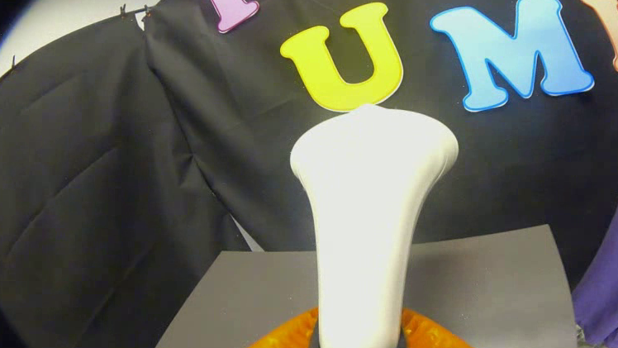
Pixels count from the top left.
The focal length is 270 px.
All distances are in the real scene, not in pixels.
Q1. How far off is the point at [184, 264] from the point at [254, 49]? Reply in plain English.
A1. The distance separating the point at [254, 49] and the point at [184, 264] is roughly 825 mm.

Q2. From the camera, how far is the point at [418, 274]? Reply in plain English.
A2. Looking through the camera, the point at [418, 274] is about 249 mm away.

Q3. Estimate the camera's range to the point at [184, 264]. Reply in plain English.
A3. The distance from the camera to the point at [184, 264] is 822 mm.

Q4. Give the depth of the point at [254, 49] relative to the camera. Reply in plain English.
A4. Relative to the camera, the point at [254, 49] sits at a depth of 731 mm.

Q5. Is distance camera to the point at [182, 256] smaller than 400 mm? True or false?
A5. False.

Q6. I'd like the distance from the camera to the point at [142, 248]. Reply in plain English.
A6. The point at [142, 248] lies at roughly 731 mm from the camera.

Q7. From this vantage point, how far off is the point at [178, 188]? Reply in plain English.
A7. The estimated depth of the point at [178, 188] from the camera is 845 mm.

